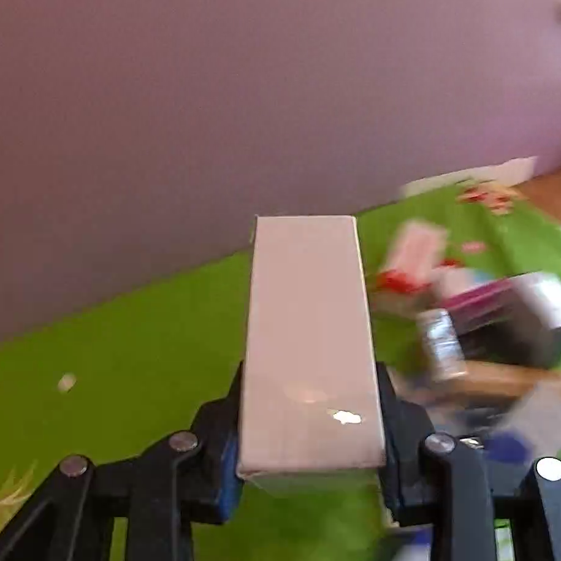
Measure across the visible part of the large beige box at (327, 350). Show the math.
Actual span ≈ 3.4 cm
Edges: (246, 350), (373, 350)
Apparent span = 373 - 246 = 127 px
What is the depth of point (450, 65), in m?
0.291
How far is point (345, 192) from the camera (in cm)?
31.8
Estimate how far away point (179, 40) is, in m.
0.171
